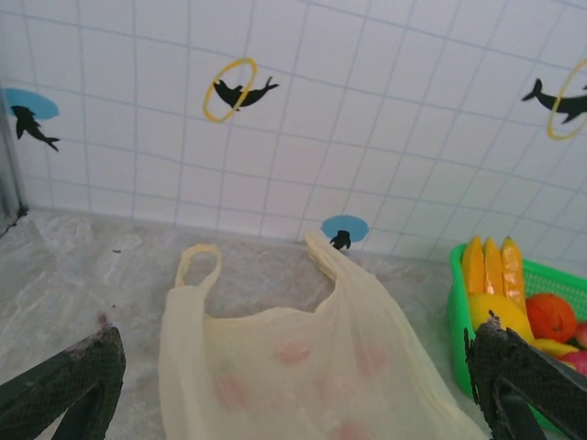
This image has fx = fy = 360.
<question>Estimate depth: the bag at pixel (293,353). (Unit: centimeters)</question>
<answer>about 45.7 cm</answer>
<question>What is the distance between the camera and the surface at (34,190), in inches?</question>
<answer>about 23.4 in</answer>
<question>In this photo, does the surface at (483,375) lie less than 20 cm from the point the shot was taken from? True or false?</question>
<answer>true</answer>
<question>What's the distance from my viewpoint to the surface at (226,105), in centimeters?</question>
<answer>about 53.7 cm</answer>
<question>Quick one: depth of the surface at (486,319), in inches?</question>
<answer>about 18.2 in</answer>
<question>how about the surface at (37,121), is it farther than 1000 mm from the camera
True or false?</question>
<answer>false</answer>
